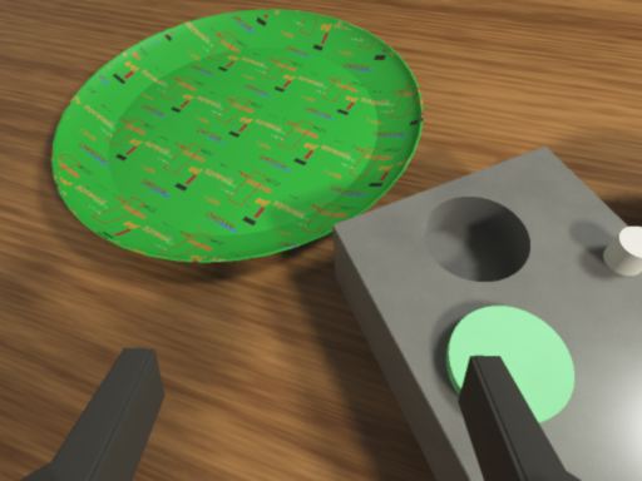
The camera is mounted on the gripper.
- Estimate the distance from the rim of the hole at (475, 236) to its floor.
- approximately 25 mm
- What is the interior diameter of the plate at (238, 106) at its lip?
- approximately 262 mm
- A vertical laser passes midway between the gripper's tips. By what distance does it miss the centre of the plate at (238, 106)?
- approximately 233 mm
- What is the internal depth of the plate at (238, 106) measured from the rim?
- approximately 18 mm
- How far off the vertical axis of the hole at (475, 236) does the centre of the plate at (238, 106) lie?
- approximately 196 mm
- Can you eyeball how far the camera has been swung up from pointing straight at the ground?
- approximately 34°
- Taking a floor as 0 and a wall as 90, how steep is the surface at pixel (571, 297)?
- approximately 0°
